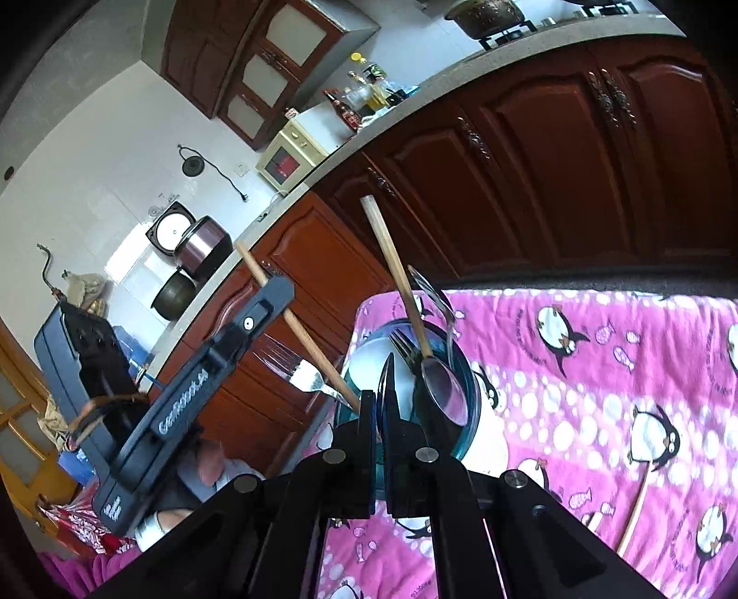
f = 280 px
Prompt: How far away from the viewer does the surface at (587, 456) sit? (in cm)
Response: I'd say 16.5 cm.

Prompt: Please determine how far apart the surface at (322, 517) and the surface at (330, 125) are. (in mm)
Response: Somewhere around 1580 mm.

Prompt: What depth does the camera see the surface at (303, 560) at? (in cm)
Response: Its depth is about 4.3 cm.

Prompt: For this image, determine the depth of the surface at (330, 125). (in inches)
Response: The depth is 46.7 in.

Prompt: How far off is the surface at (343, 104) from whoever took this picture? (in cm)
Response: The camera is 98.3 cm from the surface at (343, 104).

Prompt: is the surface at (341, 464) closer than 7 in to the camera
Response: Yep

